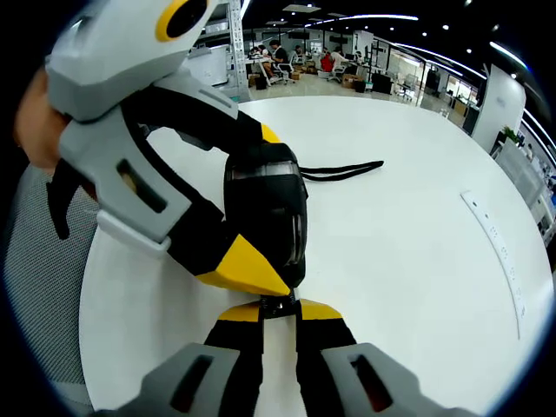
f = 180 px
What's the distance from my viewpoint to the spot at (281,85)?
(A) 161 centimetres
(B) 710 centimetres
(C) 1490 centimetres
(D) 338 centimetres
D
Could you work out the distance between the spot at (430,209) and the spot at (356,65)?
(A) 513 centimetres
(B) 1091 centimetres
A
Estimate how far the spot at (292,333) lies from the spot at (395,161) in the physical scene.
(A) 26 centimetres
(B) 14 centimetres
A
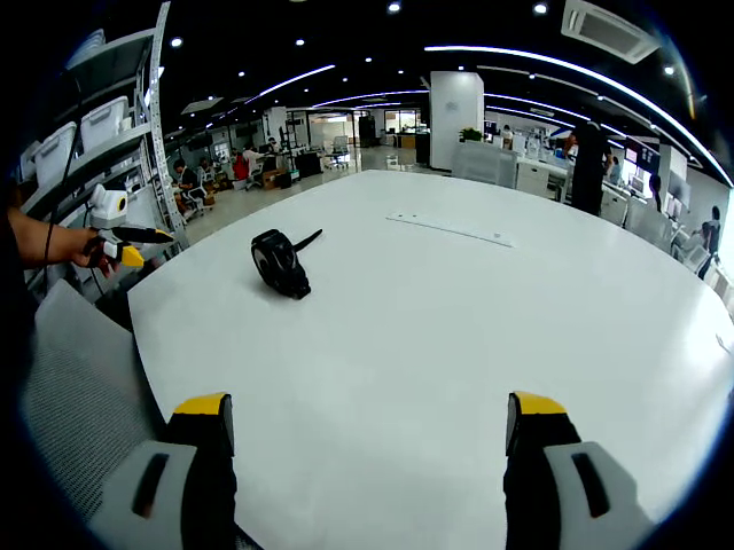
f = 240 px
What's the distance from my viewpoint to the spot at (560,174)?
(A) 426 centimetres
(B) 838 centimetres
(C) 216 centimetres
(D) 1651 centimetres
C
Could you work out the distance between the spot at (447,111) and the spot at (544,299)?
(A) 923 centimetres
(B) 573 centimetres
B
Estimate how far the spot at (320,455) lies from the spot at (560,174) in the physical scene.
(A) 353 centimetres
(B) 205 centimetres
A
